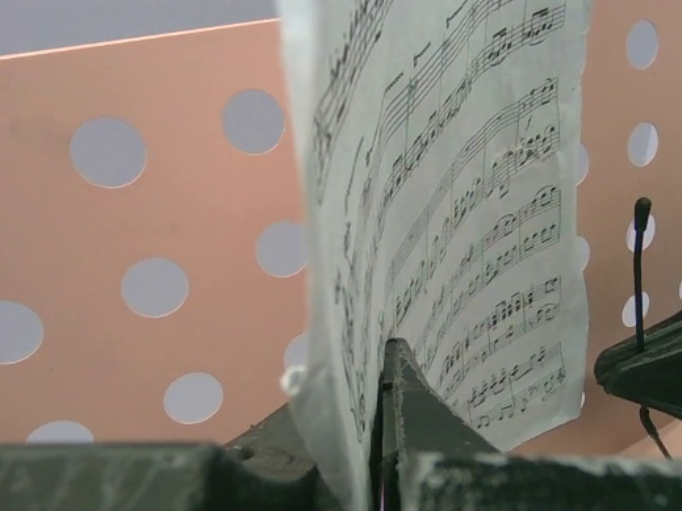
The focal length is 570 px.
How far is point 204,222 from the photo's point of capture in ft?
0.628

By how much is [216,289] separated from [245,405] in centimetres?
4.9

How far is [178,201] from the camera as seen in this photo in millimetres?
191

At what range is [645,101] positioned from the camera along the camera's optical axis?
0.865 ft

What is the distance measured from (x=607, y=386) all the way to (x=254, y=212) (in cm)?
16.4

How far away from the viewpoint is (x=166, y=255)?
19.2 centimetres

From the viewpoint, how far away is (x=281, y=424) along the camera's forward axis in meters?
0.087

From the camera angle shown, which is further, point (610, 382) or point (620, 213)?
point (620, 213)

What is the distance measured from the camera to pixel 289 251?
7.89 inches

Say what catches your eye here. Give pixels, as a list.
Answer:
- white sheet-music page (467, 185)

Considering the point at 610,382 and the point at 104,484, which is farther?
the point at 610,382

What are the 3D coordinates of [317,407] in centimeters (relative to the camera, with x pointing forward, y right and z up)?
(7.5, -0.3, -2.0)

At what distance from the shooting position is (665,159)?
0.910 ft

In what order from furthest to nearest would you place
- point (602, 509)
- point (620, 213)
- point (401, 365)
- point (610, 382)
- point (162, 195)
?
1. point (620, 213)
2. point (610, 382)
3. point (162, 195)
4. point (401, 365)
5. point (602, 509)

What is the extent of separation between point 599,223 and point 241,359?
0.606 ft

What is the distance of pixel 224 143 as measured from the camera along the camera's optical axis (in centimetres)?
19.2

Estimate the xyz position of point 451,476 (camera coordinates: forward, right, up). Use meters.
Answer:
(0.032, 0.006, -0.013)
